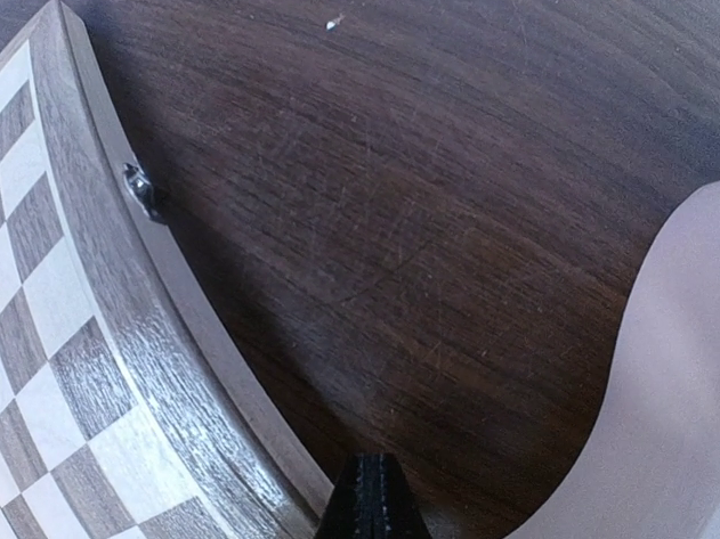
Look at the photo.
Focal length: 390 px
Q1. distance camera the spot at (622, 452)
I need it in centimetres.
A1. 9.5cm.

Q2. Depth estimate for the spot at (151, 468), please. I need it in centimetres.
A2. 9.2cm.

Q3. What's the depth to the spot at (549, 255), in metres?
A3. 0.110m.

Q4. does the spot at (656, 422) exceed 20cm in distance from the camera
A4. No.

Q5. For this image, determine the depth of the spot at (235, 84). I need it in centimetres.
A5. 12.7cm.

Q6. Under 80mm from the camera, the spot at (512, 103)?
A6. No.

